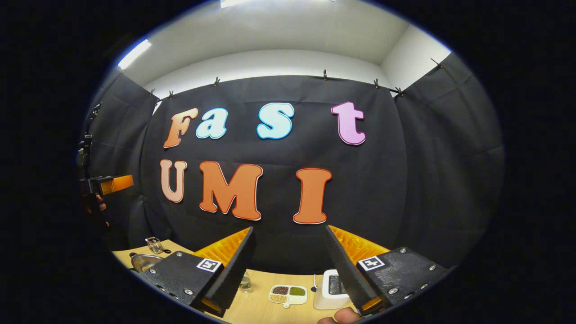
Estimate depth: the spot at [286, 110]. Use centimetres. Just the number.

74.6

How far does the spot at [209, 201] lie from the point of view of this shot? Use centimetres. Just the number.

68.8

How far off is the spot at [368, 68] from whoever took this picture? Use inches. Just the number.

44.6

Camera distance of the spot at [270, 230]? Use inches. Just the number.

25.8

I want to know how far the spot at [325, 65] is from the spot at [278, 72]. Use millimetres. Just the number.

481

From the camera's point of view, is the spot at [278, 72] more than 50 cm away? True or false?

true

